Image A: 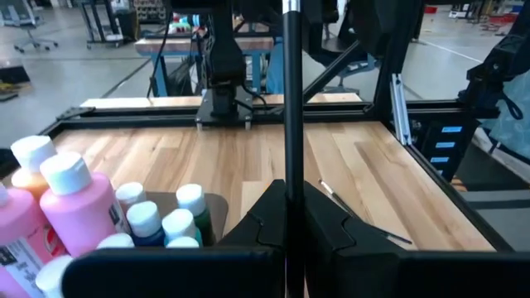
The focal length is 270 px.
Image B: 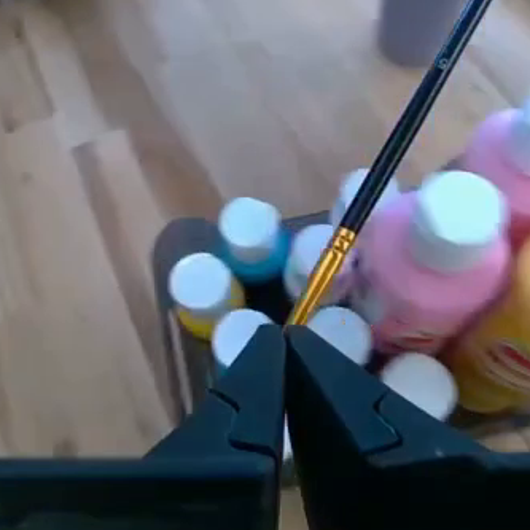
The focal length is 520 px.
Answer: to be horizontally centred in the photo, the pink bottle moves left.
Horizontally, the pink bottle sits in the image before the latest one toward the left.
